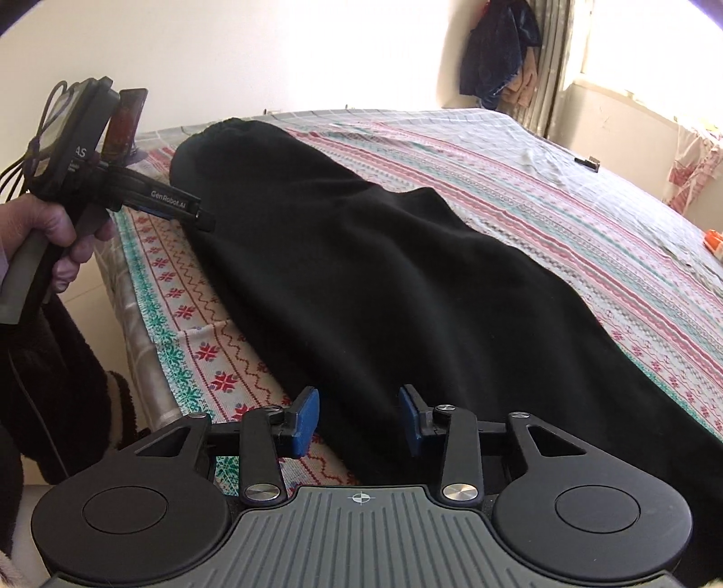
Question: How far from the camera would you say pixel (x=232, y=341) is?
Answer: Estimated at 21.1 centimeters.

Question: How far does pixel (x=119, y=155) lie from the point of view of this shot?
Answer: Maybe 46.3 centimeters.

Question: Quick one: depth of pixel (x=542, y=60)?
Answer: 165.9 centimeters.

Question: Farther one, pixel (x=132, y=216) or pixel (x=122, y=255)?
Answer: Pixel (x=132, y=216) is farther.

Question: What depth does the camera see pixel (x=597, y=430) at?
Answer: Its depth is about 17.5 centimeters.

